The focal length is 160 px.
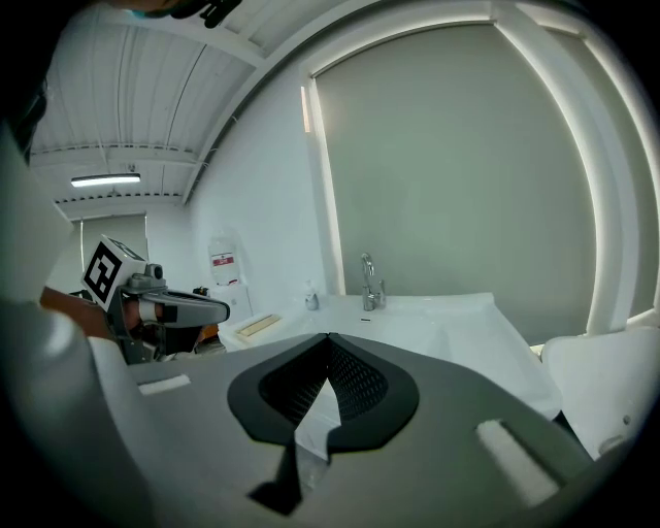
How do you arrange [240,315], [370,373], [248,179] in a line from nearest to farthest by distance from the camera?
[370,373], [248,179], [240,315]

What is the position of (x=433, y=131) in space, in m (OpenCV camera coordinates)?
(0.496, -0.624, 0.549)

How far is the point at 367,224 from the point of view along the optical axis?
81.6cm

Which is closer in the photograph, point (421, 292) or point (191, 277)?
point (421, 292)

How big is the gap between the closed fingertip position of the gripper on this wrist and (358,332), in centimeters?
56.5

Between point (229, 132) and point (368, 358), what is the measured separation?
2363 mm

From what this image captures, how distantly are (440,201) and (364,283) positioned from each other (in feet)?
1.69

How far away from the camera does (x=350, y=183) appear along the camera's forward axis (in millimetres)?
838

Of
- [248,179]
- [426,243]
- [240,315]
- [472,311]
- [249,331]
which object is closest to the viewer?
[472,311]

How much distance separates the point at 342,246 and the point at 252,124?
4.654 feet

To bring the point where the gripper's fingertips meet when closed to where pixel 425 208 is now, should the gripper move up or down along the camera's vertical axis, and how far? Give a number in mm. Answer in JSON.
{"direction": "up", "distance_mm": 290}

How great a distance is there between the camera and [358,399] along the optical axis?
0.06 meters

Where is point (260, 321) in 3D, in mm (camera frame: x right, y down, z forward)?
(-326, 283, 649)

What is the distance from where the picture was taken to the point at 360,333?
0.59 m

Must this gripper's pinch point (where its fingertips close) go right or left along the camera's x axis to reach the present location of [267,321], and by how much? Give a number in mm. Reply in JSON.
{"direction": "left", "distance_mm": 289}

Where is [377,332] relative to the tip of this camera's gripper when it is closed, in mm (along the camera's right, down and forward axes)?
(191, 238, 466)

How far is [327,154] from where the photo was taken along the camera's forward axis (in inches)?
35.02

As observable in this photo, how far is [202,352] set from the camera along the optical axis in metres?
1.38

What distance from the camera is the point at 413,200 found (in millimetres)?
673

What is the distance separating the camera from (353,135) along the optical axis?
77.6cm

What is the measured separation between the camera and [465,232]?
565 mm

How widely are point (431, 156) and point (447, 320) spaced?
72.1 centimetres

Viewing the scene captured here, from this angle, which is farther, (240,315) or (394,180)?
(240,315)

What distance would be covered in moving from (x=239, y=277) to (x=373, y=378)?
5.318 ft

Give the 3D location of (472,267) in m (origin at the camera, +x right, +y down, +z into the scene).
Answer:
(0.638, 0.037, 0.563)

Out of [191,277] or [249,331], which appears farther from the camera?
[191,277]

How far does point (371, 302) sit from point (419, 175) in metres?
0.63
